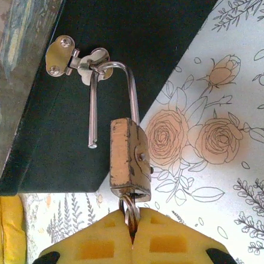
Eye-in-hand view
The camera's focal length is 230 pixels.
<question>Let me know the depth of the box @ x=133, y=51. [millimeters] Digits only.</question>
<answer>142</answer>
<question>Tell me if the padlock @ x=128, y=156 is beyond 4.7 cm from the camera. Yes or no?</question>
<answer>Yes.</answer>
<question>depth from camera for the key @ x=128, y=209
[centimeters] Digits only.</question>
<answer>8.3</answer>
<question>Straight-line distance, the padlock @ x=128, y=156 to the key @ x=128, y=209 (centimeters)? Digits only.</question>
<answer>1.9</answer>
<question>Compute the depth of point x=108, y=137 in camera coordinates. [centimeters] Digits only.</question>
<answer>17.9</answer>
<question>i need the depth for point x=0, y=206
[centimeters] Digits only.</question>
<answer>36.5</answer>
